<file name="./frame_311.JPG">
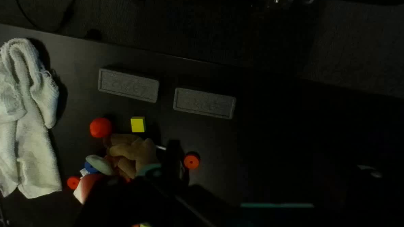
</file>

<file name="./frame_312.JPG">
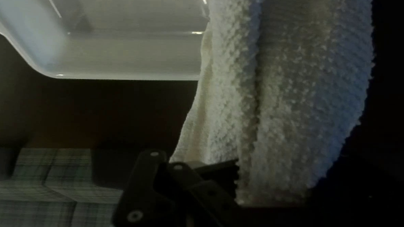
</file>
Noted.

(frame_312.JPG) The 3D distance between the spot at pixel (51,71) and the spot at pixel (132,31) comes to 16 cm.
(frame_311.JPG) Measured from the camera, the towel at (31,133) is 57 cm away.
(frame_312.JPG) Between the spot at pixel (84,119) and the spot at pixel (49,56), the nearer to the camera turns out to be the spot at pixel (49,56).
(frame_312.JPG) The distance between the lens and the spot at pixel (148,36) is 47 cm.
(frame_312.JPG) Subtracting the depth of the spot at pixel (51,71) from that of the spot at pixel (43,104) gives 26 cm.
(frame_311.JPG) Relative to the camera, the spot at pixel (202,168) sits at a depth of 59 cm.
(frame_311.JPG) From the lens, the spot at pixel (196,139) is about 56 cm away.
